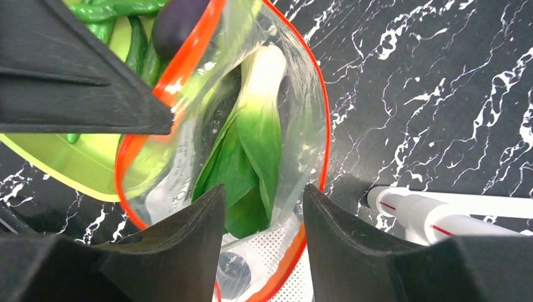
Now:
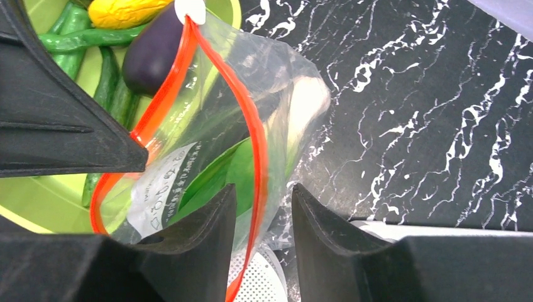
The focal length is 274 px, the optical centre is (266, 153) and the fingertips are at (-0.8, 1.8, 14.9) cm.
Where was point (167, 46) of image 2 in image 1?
[195, 10]
